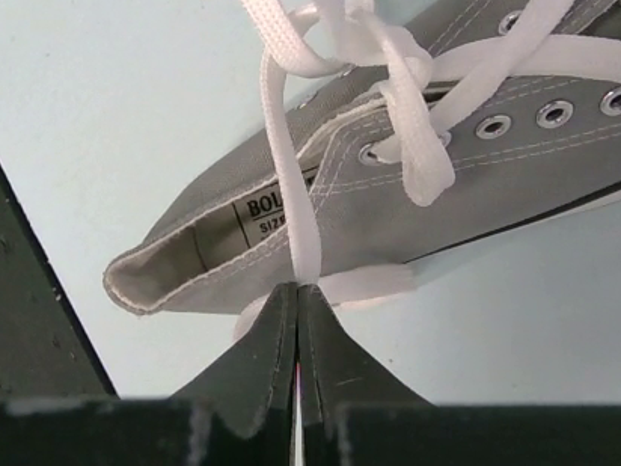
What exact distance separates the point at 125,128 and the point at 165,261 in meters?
0.099

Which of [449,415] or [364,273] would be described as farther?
[364,273]

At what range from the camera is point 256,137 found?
199mm

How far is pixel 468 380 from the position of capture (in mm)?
231

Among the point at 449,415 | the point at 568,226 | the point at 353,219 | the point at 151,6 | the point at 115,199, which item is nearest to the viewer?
the point at 449,415

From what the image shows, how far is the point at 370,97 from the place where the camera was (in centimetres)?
15.0

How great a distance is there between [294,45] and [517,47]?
54mm

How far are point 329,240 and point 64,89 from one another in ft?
0.557

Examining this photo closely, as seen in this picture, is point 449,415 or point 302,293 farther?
point 302,293

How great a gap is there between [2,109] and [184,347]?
15.2 centimetres

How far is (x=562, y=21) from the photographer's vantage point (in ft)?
0.487

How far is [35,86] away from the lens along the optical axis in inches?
11.18

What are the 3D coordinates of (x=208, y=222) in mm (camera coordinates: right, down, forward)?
(-34, -4, 197)

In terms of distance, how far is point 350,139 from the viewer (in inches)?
6.26

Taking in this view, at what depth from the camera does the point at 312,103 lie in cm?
17.7

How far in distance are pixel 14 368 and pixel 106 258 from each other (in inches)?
3.51

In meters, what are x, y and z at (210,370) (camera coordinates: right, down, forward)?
(-0.016, 0.021, 0.092)

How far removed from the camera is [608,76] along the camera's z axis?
0.144 meters

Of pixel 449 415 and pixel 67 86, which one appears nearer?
pixel 449 415

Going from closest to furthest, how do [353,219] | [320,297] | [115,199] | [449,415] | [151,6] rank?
[449,415]
[320,297]
[353,219]
[151,6]
[115,199]

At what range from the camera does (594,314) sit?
0.211 m

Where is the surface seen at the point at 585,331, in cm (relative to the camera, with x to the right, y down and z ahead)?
(9.9, 3.5, 21.3)

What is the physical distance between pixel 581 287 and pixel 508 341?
0.033 metres
